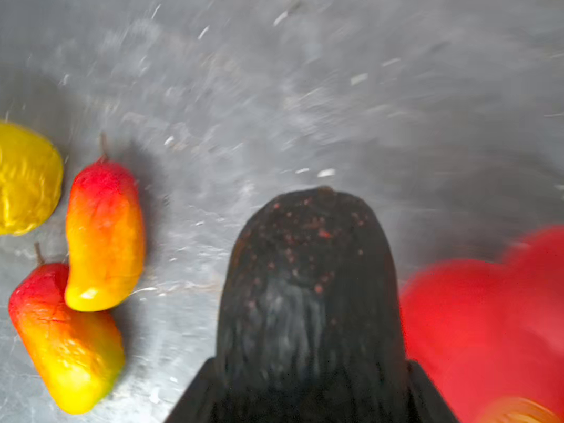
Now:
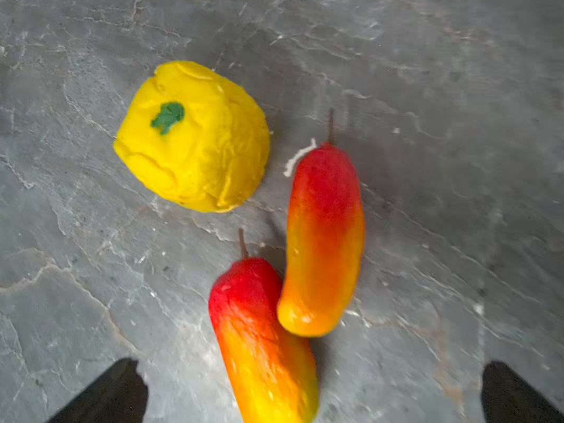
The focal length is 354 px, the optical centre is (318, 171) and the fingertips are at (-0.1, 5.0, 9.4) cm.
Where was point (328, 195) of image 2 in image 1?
[97, 196]
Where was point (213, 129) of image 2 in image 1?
out of view
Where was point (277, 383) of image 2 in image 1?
[70, 352]
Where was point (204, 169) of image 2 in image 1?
out of view
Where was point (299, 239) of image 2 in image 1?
[76, 235]
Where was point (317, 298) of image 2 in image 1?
[96, 277]
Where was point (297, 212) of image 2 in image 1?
[73, 215]
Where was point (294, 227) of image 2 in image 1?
[72, 227]
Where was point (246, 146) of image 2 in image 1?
[20, 173]
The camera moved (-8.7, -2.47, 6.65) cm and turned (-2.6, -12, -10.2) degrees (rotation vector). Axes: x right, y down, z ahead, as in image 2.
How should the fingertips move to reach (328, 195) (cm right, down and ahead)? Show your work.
Same point in image 1: (97, 196)
Lens distortion: small
With the camera's turn undone = (97, 196) rotated by (2.6, 12, 10.2) degrees = (190, 149)
Shift in x = 190 - 328 = -138 px
Pixels from centre = 190 - 318 = -128 px
Depth = (focal length · move right - pixels from centre · move ahead) / shift = (354 · (-8.7) - (-128) · 6.65) / (-138) = (-3079.8 - (-851.2)) / (-138) = -2228.6 / (-138) = 16.1 cm
Right of the camera = (x - centre x) · depth / focal length = (328 - 318) · 16.1 / 354 = 0.5 cm
Down from the camera = (y - centre y) · depth / focal length = (195 - 171) · 16.1 / 354 = 1.1 cm
From the fingertips = (right, down, depth) - fingertips = (0.5, 1.1, 16.1) - (-0.1, 5.0, 9.4) = (0.6, -3.9, 6.7) cm
Between the fingers? no
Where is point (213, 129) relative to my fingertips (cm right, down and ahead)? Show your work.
Same point in image 1: out of view, so can't triangulate
Estimated depth ≈ 14.6 cm
Right of the camera = (x - centre x) · depth / focal length = (213 - 318) · 14.6 / 354 = -4.3 cm
Down from the camera = (y - centre y) · depth / focal length = (129 - 171) · 14.6 / 354 = -1.7 cm
From the fingertips = (right, down, depth) - fingertips = (-4.3, -1.7, 14.6) - (-0.1, 5.0, 9.4) = (-4.2, -6.7, 5.2) cm
Between the fingers? no
